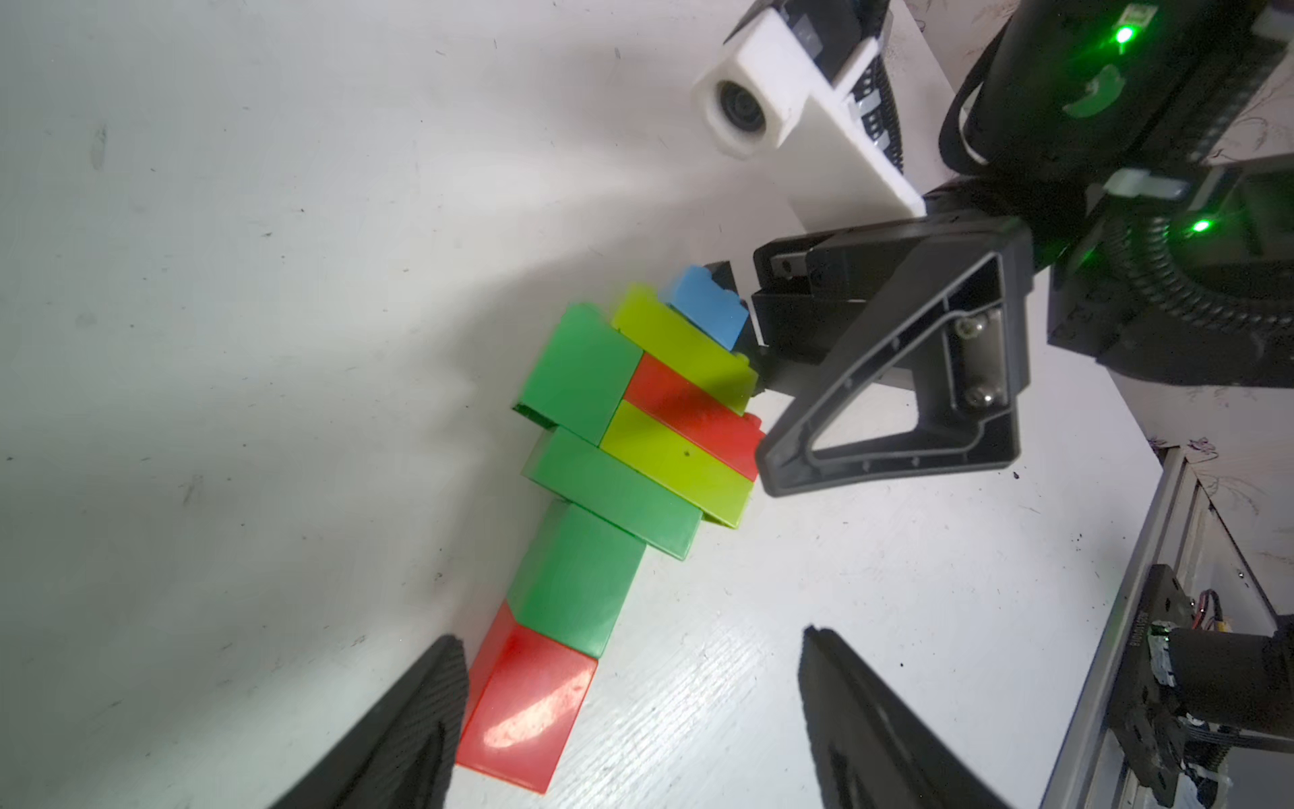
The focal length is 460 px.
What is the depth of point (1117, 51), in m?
0.130
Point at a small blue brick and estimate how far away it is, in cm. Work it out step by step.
Pixel: (705, 307)
Opposite edges: (677, 279), (742, 329)
Span in pixels = sqrt((742 - 677)^2 + (329 - 279)^2) = 82 px
True span ≈ 3.4 cm
Distance from the camera = focal length * true span / span in pixels = 460 * 3.4 / 82 = 19.1 cm
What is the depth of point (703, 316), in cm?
18.4
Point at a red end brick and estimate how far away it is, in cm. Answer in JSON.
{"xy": [524, 700], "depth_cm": 14.6}
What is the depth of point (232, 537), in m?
0.146
